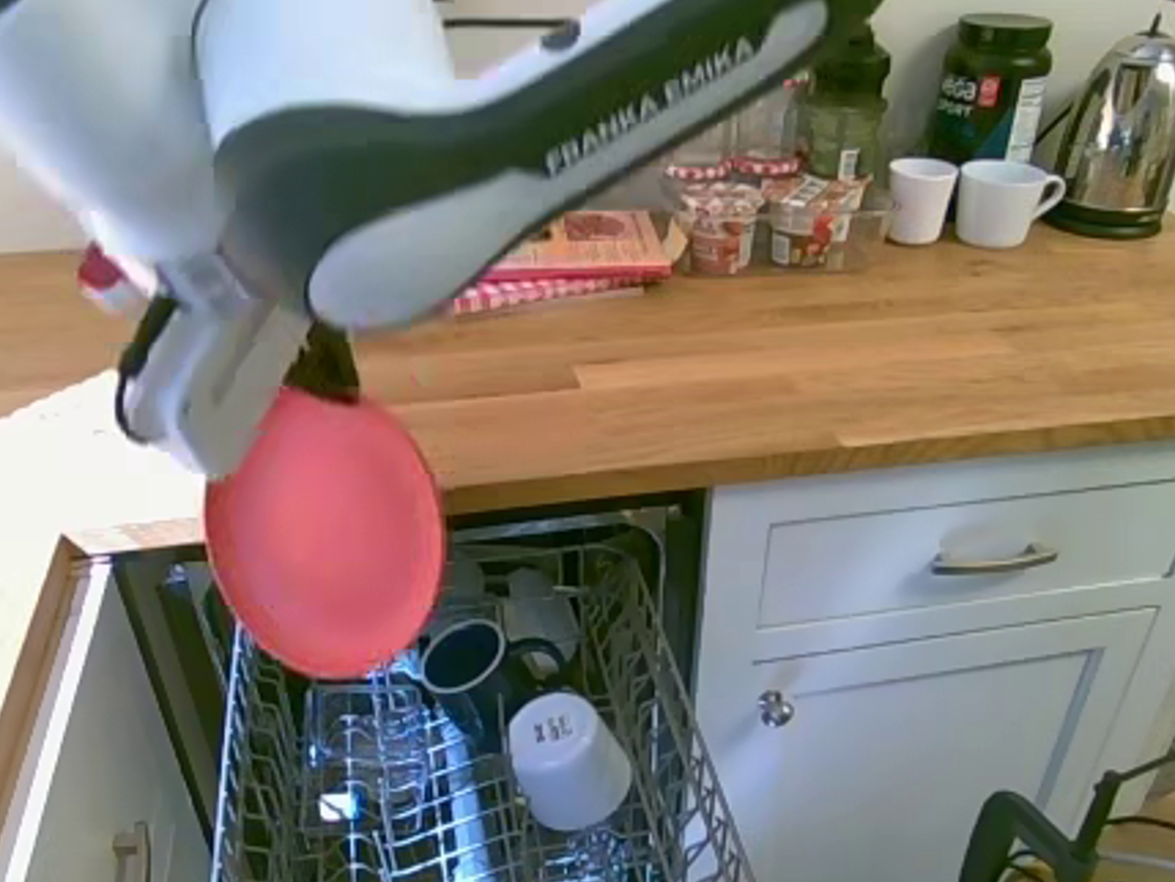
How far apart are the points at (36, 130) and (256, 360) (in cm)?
18.2
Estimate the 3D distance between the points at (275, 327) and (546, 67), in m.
0.259
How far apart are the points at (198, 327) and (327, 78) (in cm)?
18.8
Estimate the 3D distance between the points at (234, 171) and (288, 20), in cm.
5.6
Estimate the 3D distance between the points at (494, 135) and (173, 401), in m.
0.235
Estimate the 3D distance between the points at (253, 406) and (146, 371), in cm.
7.3
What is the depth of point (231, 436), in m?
0.573
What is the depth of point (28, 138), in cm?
39.8
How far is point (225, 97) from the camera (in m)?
0.387
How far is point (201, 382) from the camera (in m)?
0.533
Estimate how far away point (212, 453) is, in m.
0.562
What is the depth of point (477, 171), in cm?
37.1
